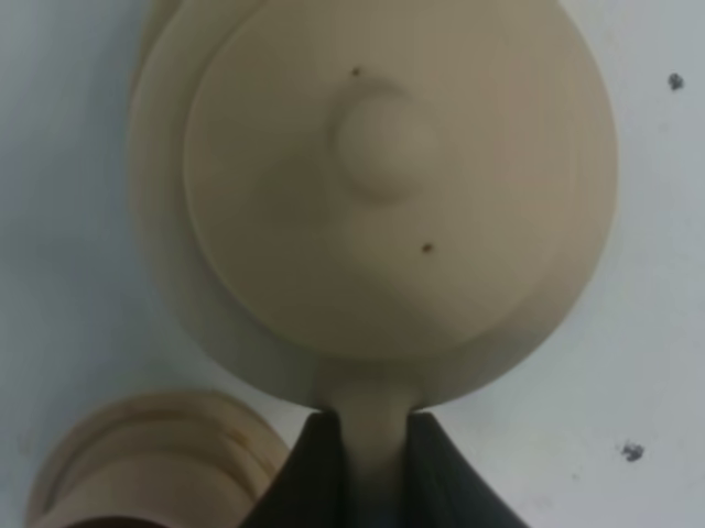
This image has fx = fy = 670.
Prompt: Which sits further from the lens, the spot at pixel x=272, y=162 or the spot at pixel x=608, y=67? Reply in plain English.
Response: It would be the spot at pixel x=608, y=67.

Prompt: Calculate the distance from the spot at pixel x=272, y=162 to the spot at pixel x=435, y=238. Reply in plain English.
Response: Roughly 3.4cm.

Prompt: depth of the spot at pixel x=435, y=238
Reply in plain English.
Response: It's about 12.6cm away.

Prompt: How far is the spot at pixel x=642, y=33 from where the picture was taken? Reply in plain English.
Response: Approximately 17.5cm.

